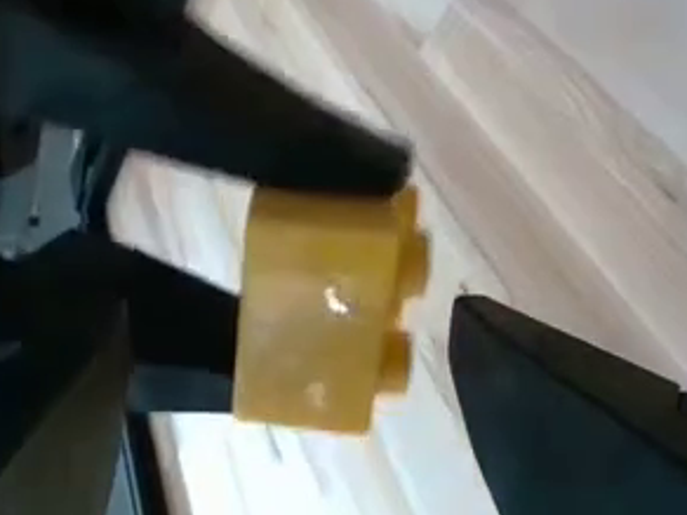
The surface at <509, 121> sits 30.9 cm from the camera.
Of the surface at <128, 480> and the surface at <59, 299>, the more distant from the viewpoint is the surface at <128, 480>.
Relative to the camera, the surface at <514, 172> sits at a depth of 30.4 cm.
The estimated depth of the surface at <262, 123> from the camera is 9.8 cm.
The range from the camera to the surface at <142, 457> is 55.8 cm.
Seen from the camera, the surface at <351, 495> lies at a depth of 36.7 cm.
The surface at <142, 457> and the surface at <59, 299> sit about 46.3 cm from each other.
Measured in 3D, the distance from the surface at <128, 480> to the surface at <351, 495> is 26.5 cm.
